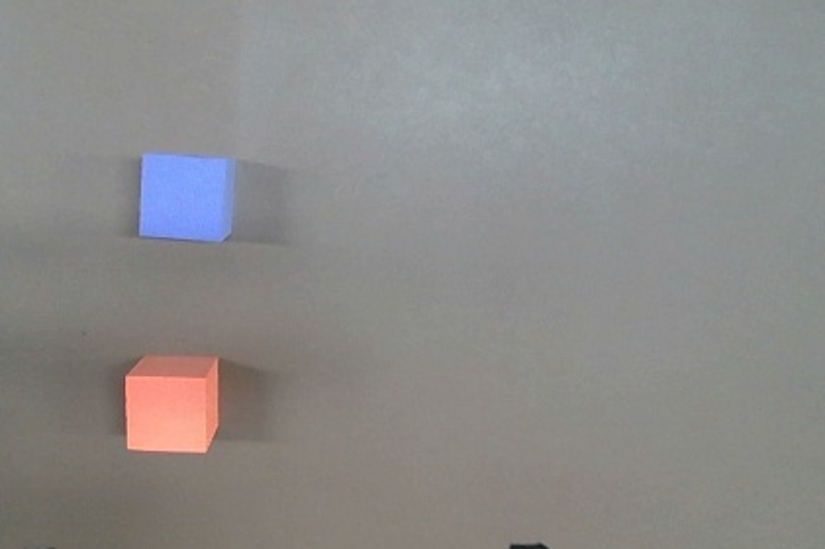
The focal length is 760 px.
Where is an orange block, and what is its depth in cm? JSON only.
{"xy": [171, 389], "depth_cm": 58.1}
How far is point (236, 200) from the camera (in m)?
0.614
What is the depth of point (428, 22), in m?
0.587
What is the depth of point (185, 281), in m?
0.626
